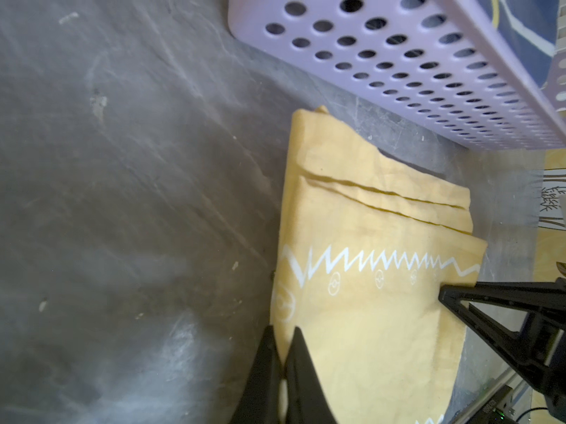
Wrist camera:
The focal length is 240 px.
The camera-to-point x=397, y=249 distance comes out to 6.7in.
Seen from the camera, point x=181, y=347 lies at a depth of 4.5in.
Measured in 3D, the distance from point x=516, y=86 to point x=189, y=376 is 8.5in.
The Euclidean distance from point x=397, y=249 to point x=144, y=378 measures 6.4in.
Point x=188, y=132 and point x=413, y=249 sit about 6.8in from each other.
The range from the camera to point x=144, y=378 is 4.2in.
